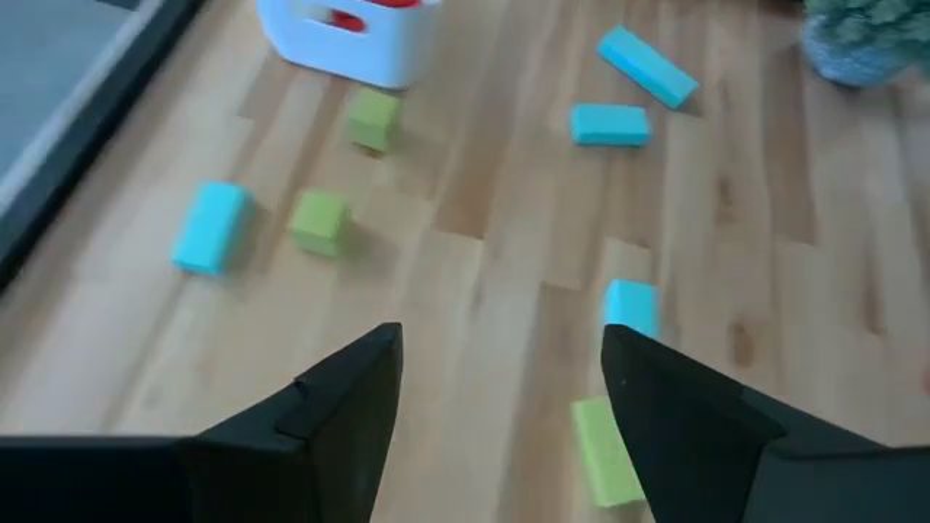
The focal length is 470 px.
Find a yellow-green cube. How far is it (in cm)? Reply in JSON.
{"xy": [317, 225], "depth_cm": 29.1}
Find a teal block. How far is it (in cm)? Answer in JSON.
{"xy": [625, 50], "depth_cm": 41.0}
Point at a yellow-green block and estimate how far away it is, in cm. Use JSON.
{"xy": [612, 478], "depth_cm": 27.5}
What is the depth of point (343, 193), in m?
0.331
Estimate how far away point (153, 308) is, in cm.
28.4
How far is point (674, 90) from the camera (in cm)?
39.7
